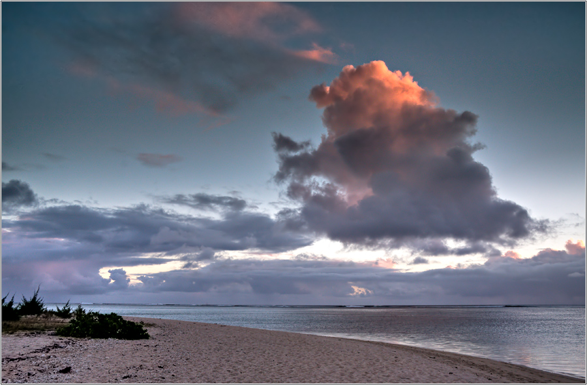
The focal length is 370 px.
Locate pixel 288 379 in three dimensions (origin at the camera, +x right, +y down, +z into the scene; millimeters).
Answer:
(-186, 7108, 14164)

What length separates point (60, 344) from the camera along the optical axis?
16969 millimetres

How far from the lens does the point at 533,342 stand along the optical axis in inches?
1524

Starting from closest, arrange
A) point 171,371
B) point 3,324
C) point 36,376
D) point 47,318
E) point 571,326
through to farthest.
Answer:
point 36,376
point 171,371
point 3,324
point 47,318
point 571,326

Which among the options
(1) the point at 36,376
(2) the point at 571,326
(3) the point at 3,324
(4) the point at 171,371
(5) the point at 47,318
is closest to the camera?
(1) the point at 36,376

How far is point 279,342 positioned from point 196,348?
5.70 m

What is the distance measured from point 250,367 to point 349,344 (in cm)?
1048

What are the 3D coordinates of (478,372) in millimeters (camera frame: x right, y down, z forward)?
(9217, 8973, 18594)

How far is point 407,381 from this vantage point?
1465 cm

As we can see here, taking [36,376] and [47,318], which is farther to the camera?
[47,318]

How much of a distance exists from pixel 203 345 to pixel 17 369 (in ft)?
32.0

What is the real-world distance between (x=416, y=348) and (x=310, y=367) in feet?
49.4

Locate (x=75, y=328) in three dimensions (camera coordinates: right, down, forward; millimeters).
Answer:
(-11652, 7280, 19922)

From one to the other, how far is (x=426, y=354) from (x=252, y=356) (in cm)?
1248

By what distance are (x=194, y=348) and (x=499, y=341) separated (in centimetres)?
3504

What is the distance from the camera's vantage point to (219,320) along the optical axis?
7856 centimetres

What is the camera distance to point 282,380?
46.1 ft

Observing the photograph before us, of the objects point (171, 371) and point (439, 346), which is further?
point (439, 346)

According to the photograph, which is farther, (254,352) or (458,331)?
(458,331)

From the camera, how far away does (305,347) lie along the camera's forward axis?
2166 centimetres

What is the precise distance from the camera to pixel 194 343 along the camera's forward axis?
21328mm

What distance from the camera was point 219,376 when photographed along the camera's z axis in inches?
555

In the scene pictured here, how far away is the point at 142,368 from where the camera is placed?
14062 millimetres
